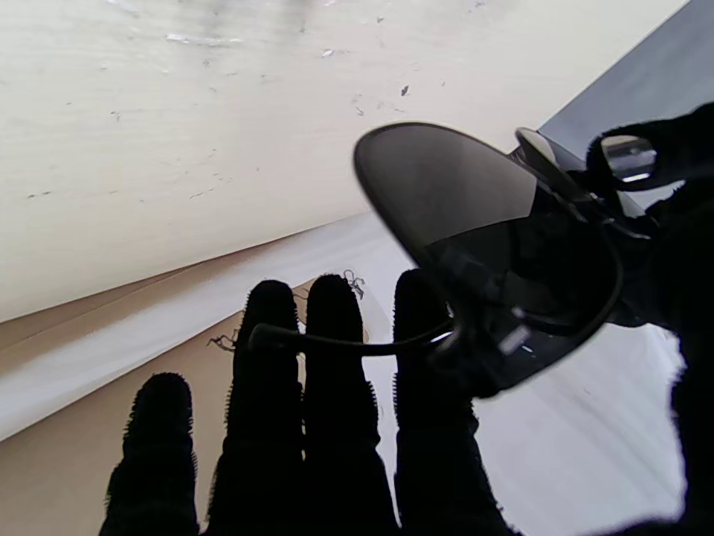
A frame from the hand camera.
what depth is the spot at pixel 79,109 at around 21.9 centimetres
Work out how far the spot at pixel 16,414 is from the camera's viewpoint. around 33.7 centimetres
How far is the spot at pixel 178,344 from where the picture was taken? around 42.7 centimetres
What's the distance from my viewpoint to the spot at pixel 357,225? around 64.5 centimetres
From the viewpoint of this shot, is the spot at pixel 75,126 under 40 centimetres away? yes
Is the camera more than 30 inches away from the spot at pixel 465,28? no
